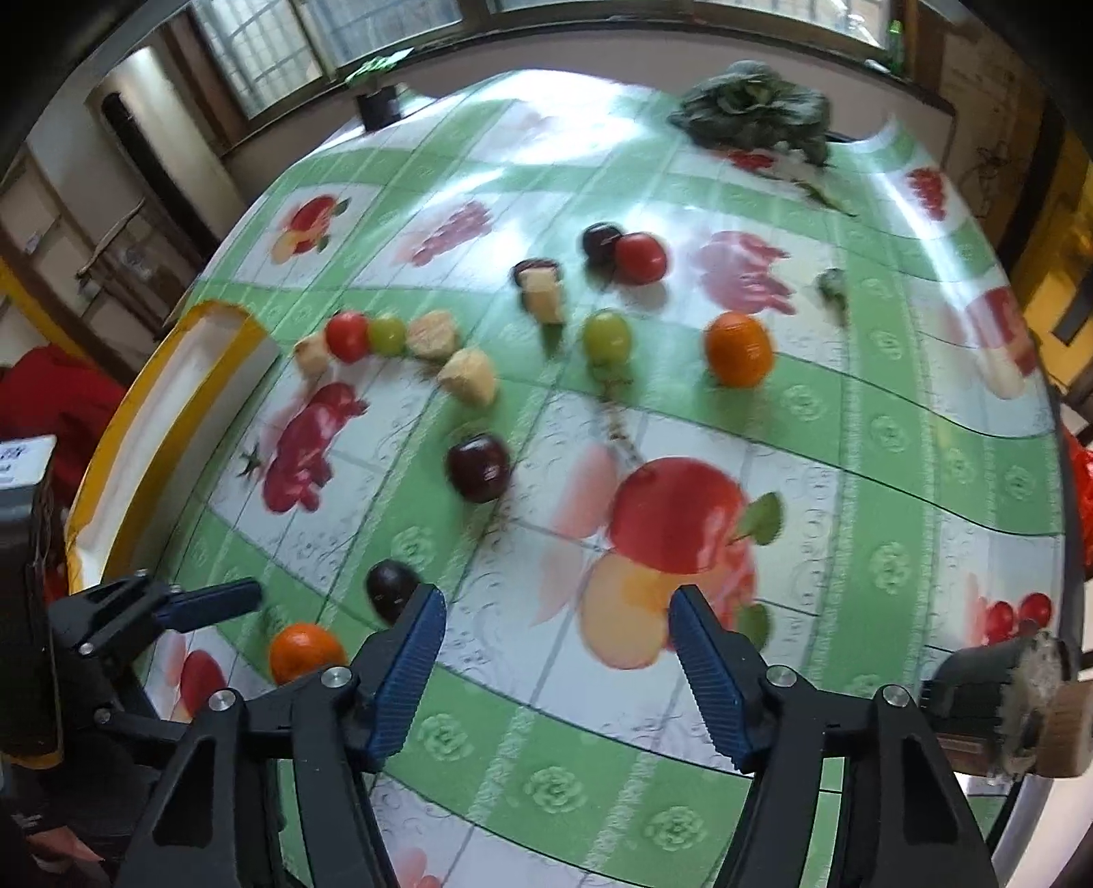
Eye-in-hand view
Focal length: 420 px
**Question:** Which of these is closer to the viewer: the dark cherry at x=479, y=466 or the tomato at x=347, y=331?
**Answer:** the dark cherry

**Question:** Could you estimate how far the green grape at x=605, y=334 is from the camera? In centimeters, please. Write numbers in words.
**Answer:** eighteen centimetres

**Question:** The dark cherry at x=479, y=466 width? In centimeters, please. Write numbers in words.
**Answer:** three centimetres

